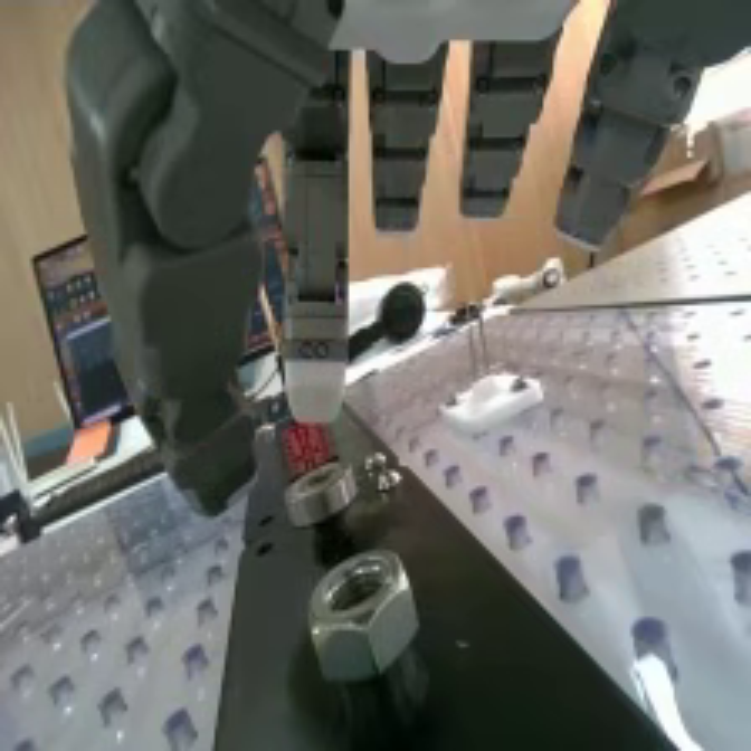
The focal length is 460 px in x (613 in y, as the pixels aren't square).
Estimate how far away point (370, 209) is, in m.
2.601
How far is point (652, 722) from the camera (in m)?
0.064
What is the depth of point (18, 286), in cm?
235.0
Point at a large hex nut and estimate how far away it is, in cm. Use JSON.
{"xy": [363, 615], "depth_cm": 7.6}
